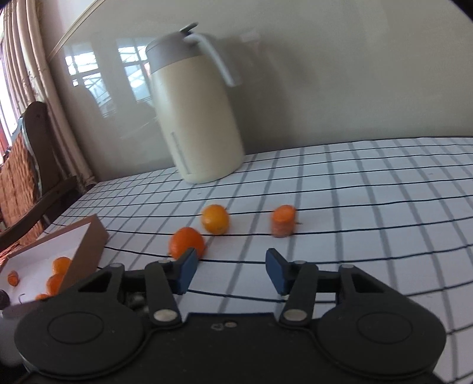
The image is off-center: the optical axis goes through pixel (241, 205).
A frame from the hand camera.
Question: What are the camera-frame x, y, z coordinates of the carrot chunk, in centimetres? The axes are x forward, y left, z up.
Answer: (21.1, -5.0, -1.9)

